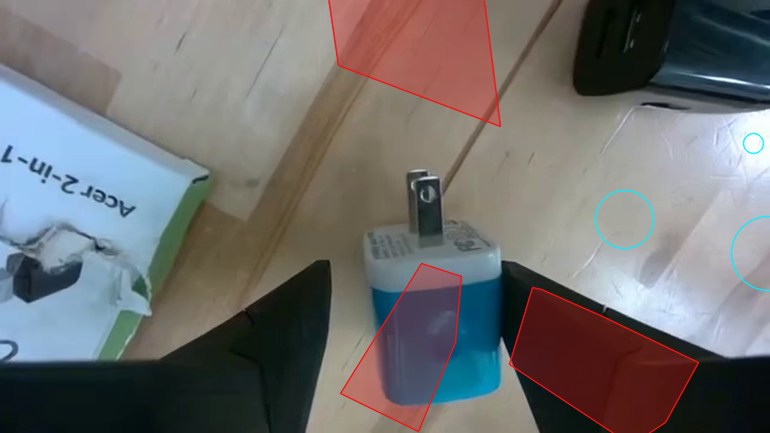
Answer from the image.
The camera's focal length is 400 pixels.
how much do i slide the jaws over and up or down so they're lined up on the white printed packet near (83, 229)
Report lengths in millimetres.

left 78, up 22

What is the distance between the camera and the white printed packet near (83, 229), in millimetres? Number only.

87

